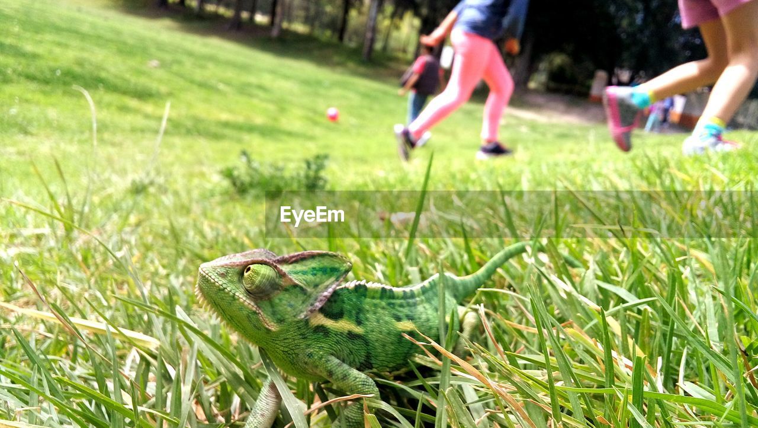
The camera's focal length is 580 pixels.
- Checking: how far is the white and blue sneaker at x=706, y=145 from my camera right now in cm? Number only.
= 182
